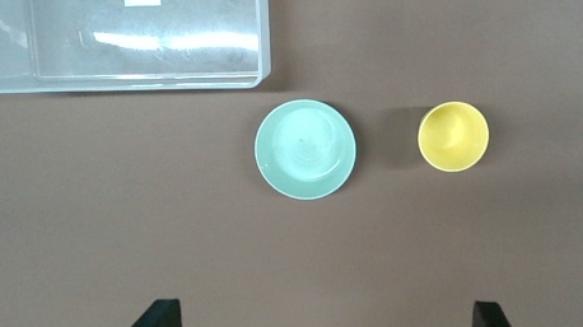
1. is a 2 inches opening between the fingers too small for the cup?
yes
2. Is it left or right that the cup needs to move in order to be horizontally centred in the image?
left
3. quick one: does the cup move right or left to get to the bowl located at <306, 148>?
left
